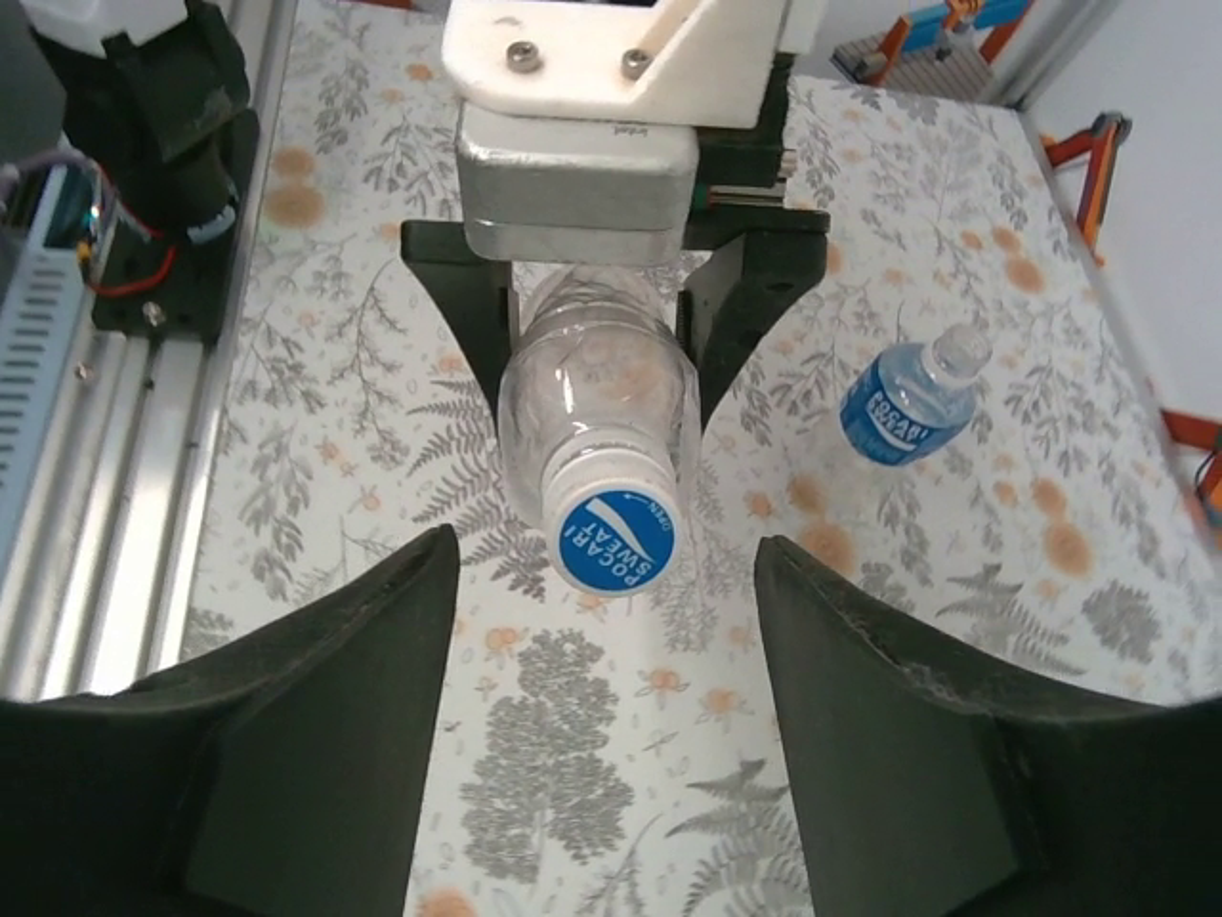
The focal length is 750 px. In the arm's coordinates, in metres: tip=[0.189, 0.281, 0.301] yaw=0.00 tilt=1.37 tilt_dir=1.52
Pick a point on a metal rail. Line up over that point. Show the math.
Metal rail: at (77, 478)
Where the gripper would land: (593, 570)
Error right in the image ~ -0.233 m
Error up in the image ~ 0.128 m
Image right, in the arm's axes = (cos(yaw), sin(yaw)) = (cos(0.00), sin(0.00)) = (1.000, 0.000)
Image up, in the arm's axes = (-sin(yaw), cos(yaw)) = (0.000, 1.000)
Move = error right * image right + error up * image up = -0.233 * (1.000, 0.000) + 0.128 * (0.000, 1.000) = (-0.233, 0.128) m
Goal = tip + move = (0.189, 0.281) + (-0.233, 0.128) = (-0.044, 0.409) m
Distance to move = sqrt((-0.233)**2 + 0.128**2) = 0.266 m
Lined up to begin with (within 0.02 m)? 0.266 >= 0.02, so no
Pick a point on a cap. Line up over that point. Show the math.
Cap: at (617, 520)
Where the gripper would land: (593, 570)
Error right in the image ~ 0.003 m
Error up in the image ~ 0.008 m
Image right, in the arm's axes = (cos(yaw), sin(yaw)) = (cos(0.00), sin(0.00)) = (1.000, 0.000)
Image up, in the arm's axes = (-sin(yaw), cos(yaw)) = (0.000, 1.000)
Move = error right * image right + error up * image up = 0.003 * (1.000, 0.000) + 0.008 * (0.000, 1.000) = (0.003, 0.008) m
Goal = tip + move = (0.189, 0.281) + (0.003, 0.008) = (0.192, 0.289) m
Distance to move = sqrt(0.003**2 + 0.008**2) = 0.009 m
Lined up to begin with (within 0.02 m)? 0.009 < 0.02, so yes
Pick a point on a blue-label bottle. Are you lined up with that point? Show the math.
Blue-label bottle: at (902, 402)
Where the gripper would land: (593, 570)
Error right in the image ~ 0.205 m
Error up in the image ~ 0.168 m
Image right, in the arm's axes = (cos(yaw), sin(yaw)) = (cos(0.00), sin(0.00)) = (1.000, 0.000)
Image up, in the arm's axes = (-sin(yaw), cos(yaw)) = (0.000, 1.000)
Move = error right * image right + error up * image up = 0.205 * (1.000, 0.000) + 0.168 * (0.000, 1.000) = (0.205, 0.168) m
Goal = tip + move = (0.189, 0.281) + (0.205, 0.168) = (0.394, 0.449) m
Distance to move = sqrt(0.205**2 + 0.168**2) = 0.265 m
Lined up (within 0.02 m)? 0.265 >= 0.02, so no
